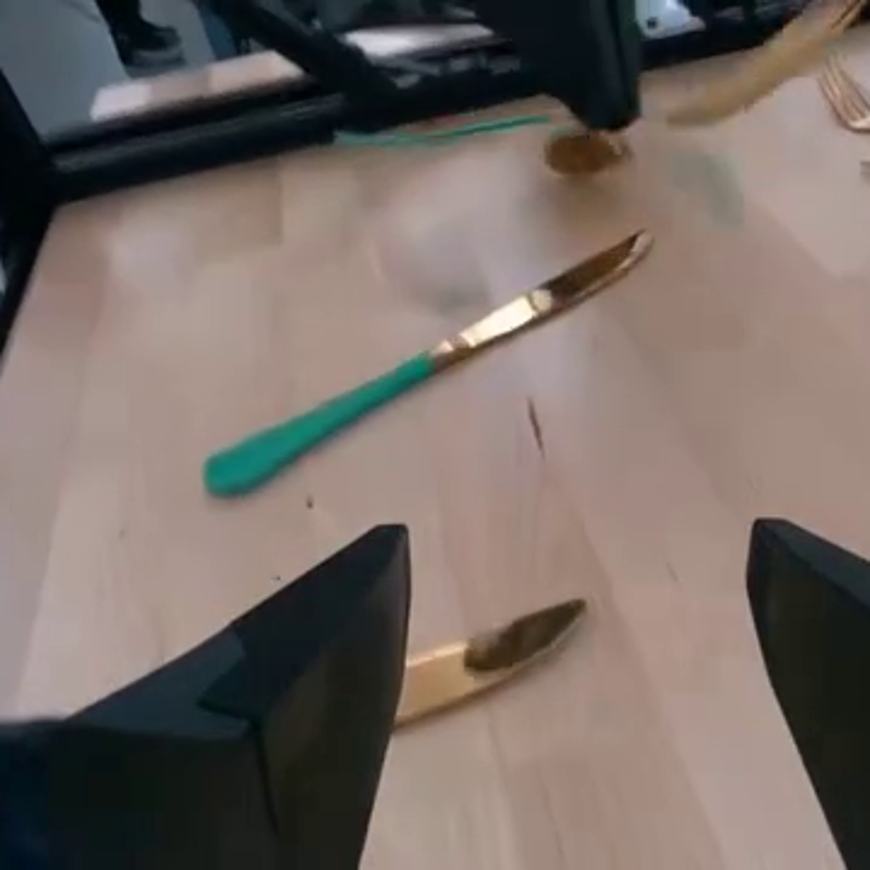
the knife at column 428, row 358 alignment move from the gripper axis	4.6 cm left, then 3.1 cm down
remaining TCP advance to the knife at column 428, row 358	22.6 cm
